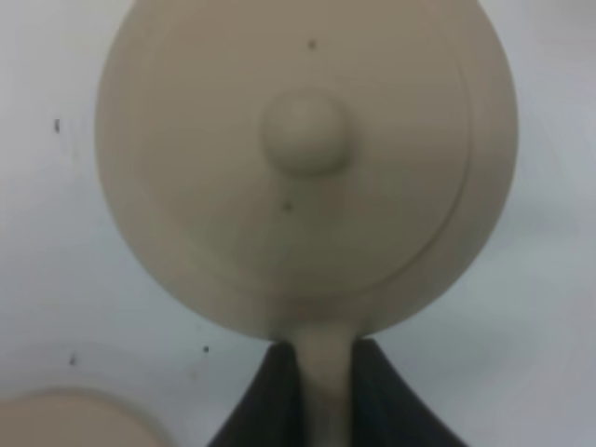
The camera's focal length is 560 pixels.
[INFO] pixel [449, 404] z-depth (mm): 274
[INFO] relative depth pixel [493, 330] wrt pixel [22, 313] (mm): 38
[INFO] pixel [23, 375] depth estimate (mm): 235
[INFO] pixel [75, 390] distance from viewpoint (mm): 241
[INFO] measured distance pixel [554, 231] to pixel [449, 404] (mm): 99
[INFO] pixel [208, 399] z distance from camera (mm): 255
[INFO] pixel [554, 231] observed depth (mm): 278
